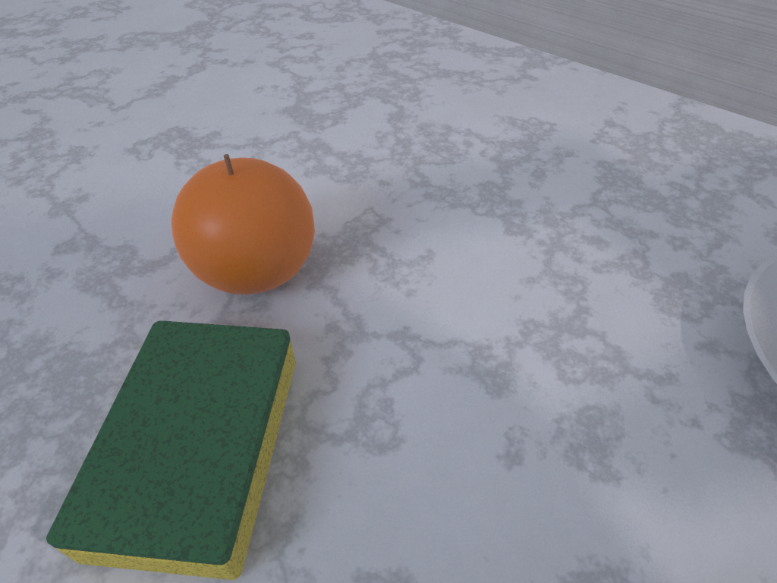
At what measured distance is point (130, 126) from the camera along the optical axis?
1.361 ft

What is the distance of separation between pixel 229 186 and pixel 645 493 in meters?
0.226

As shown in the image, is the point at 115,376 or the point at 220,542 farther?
the point at 115,376

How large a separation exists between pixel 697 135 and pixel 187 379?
1.286 feet

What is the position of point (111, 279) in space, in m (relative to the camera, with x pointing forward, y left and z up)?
(0.304, 0.158, 0.007)

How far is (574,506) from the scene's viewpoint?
8.50 inches

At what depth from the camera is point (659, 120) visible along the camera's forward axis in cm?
41.4

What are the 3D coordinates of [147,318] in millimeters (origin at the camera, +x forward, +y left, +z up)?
(284, 128, -14)

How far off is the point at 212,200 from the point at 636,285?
0.229 m

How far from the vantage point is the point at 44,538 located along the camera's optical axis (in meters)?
0.209

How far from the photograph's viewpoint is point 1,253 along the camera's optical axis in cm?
31.9

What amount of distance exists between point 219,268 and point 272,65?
0.299 m

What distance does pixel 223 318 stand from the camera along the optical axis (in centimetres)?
28.4

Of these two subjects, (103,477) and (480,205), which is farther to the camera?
(480,205)

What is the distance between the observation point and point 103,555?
0.189 meters

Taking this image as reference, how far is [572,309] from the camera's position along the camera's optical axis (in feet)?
0.939

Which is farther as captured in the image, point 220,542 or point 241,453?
point 241,453
